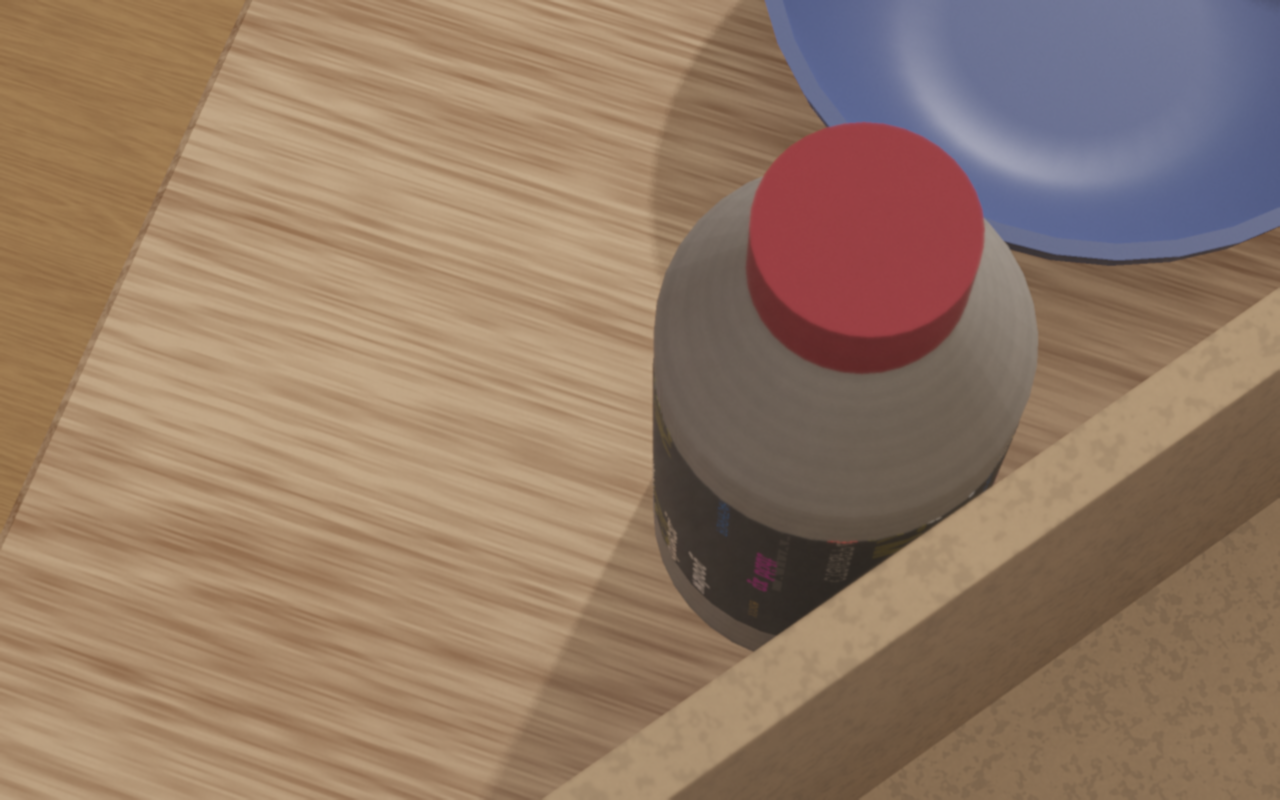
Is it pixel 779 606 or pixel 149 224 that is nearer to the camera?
pixel 779 606

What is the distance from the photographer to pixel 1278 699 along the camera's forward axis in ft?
1.325

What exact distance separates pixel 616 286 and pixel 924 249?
0.133 metres

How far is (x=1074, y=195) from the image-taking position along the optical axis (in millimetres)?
433

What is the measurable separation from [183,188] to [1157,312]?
0.581 feet

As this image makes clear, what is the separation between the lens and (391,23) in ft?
1.485

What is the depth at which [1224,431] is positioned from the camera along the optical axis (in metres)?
0.314

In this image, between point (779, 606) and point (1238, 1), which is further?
point (1238, 1)

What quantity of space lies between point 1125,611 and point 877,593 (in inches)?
5.20

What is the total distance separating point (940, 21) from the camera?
448mm

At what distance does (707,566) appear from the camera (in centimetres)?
38.1

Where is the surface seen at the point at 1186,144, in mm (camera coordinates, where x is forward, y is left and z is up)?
(439, -99, 46)

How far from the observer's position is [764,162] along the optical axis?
0.442 metres

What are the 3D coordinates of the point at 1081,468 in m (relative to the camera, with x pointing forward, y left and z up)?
(0.295, -0.054, -0.008)

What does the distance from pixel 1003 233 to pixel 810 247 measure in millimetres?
104

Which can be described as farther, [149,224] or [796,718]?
[149,224]

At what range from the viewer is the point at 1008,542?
29.2cm
